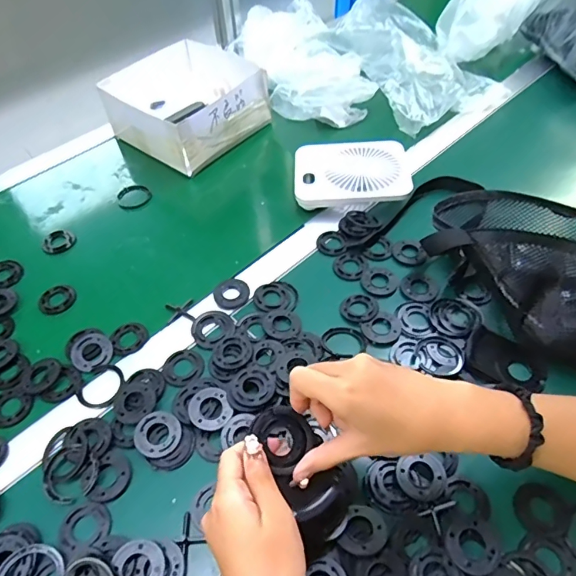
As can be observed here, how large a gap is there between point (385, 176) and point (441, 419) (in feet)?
1.349

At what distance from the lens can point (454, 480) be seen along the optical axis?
1.366 feet

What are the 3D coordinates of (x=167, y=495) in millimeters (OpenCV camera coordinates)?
(-112, 192, 425)

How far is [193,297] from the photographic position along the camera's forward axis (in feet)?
1.851

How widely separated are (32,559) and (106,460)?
0.092m

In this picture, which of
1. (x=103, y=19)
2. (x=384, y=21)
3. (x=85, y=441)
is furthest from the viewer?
(x=103, y=19)

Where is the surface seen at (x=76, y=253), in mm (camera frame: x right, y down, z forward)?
(-289, -47, 625)

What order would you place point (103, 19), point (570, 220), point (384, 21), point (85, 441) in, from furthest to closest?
point (103, 19) → point (384, 21) → point (570, 220) → point (85, 441)

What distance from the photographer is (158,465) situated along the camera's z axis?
43.8 cm

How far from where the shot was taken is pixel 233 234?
0.633m

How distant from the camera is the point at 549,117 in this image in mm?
830

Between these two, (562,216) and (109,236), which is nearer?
(562,216)

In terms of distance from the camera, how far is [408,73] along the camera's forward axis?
2.519 ft

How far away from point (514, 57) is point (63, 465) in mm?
1154

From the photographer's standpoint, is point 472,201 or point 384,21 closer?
point 472,201

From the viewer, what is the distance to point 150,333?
1.763 ft

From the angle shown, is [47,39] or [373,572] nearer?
[373,572]

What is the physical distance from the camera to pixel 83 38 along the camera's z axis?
1490 millimetres

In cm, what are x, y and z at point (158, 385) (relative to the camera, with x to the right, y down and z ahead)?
(-13.8, 10.3, 48.6)

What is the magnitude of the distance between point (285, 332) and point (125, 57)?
4.770 ft

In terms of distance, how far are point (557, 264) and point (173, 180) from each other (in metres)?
0.558

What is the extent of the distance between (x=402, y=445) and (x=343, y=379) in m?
0.063

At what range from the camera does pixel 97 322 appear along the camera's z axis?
0.544 meters
